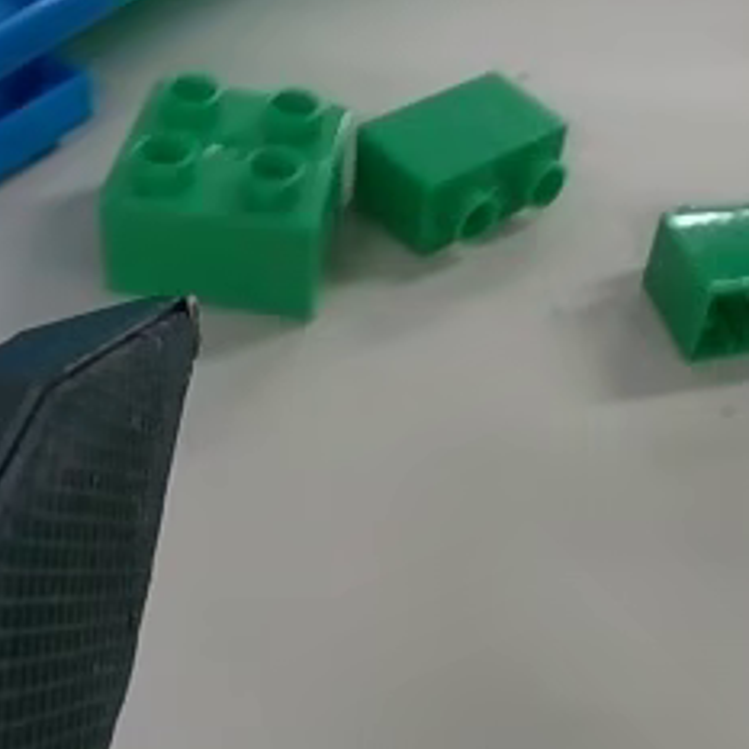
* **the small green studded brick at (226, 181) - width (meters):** 0.032
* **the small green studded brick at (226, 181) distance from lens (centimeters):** 18.4
